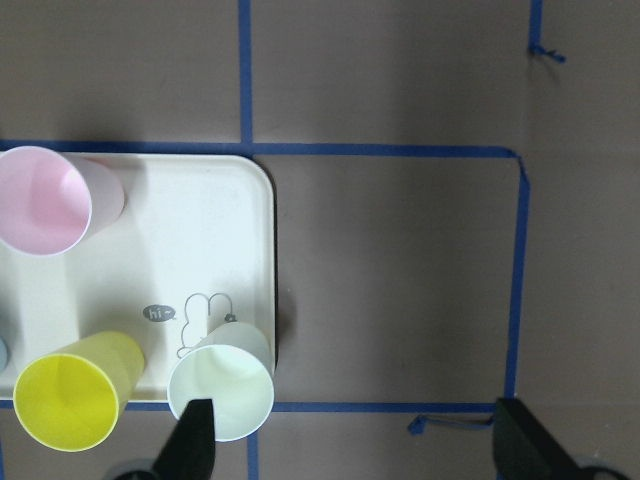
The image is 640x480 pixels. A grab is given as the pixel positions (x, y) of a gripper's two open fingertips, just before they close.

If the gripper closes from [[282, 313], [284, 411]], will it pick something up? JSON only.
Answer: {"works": false, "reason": "slips"}

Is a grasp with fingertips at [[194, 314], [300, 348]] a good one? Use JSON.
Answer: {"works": false, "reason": "slips"}

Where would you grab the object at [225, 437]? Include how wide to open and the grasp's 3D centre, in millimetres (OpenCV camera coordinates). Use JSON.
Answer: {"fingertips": [[172, 355], [280, 392]], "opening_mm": 90, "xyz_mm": [-77, 107, 367]}

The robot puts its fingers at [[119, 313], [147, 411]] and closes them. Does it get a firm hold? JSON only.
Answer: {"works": false, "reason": "slips"}

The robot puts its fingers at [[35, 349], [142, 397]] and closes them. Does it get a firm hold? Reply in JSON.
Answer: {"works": true}

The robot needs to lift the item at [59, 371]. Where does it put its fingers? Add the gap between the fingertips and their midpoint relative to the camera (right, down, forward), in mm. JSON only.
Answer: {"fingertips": [[48, 339], [134, 412]], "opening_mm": 90, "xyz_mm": [-187, 110, 371]}

